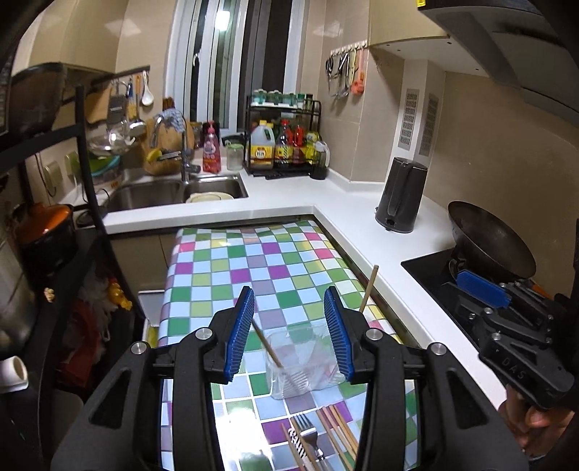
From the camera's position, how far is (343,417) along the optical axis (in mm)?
275

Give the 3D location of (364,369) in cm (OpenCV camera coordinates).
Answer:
(2.5, 4.5, 6.2)

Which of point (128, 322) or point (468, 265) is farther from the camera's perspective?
point (128, 322)

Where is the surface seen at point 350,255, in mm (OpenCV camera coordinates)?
(178, 58, 636)

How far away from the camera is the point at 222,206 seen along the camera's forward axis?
0.782 meters

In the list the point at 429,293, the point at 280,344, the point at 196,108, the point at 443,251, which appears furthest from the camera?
the point at 196,108

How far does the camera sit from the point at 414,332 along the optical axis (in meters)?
0.400

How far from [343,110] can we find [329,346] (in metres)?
1.019

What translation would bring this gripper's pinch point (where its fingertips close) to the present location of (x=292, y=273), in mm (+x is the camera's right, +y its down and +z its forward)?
(7, 65, 454)

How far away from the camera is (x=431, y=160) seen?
87.9 cm

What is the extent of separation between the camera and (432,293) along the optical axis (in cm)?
46.6

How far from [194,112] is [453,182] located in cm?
142.7

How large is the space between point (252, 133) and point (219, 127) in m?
0.242

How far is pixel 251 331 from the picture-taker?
422 mm

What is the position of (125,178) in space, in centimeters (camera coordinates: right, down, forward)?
(-95.0, -33.0, 99.7)

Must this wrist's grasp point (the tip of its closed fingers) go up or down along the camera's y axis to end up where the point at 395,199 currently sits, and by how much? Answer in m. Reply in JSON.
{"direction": "up", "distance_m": 0.152}

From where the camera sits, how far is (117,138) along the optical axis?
0.787m

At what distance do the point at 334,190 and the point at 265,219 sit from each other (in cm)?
39.9

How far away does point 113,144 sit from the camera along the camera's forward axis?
29.42 inches

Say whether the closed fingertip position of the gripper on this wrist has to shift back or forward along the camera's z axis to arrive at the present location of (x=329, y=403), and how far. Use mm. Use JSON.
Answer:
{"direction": "forward", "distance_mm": 170}

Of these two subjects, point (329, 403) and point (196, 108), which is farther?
point (196, 108)

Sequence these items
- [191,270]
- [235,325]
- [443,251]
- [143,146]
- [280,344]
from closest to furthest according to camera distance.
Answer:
[235,325]
[280,344]
[191,270]
[443,251]
[143,146]

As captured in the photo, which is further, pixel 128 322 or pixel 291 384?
pixel 128 322

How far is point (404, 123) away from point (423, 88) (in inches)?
8.15

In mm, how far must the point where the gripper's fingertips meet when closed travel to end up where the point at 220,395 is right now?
311

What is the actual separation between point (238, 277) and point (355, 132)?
77.4 centimetres

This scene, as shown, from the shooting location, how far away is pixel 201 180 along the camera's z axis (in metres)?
1.063
